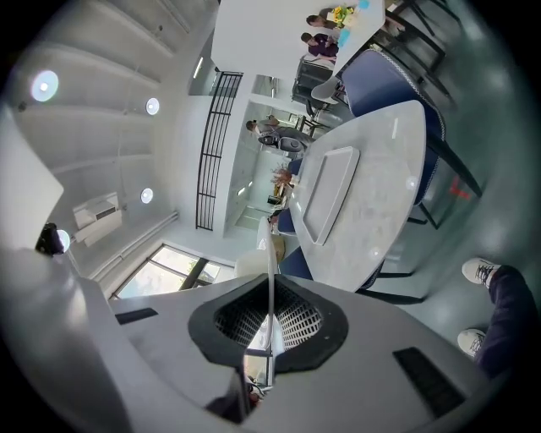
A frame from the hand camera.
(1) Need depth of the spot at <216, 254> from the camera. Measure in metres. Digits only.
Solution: 4.371
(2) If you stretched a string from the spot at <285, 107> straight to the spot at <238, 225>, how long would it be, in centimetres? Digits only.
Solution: 521.6
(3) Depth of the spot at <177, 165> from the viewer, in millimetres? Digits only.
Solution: 4022
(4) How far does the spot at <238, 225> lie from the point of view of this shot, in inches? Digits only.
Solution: 242.9
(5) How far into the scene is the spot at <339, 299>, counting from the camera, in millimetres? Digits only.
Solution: 65
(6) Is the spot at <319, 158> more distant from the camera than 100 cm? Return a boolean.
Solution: false
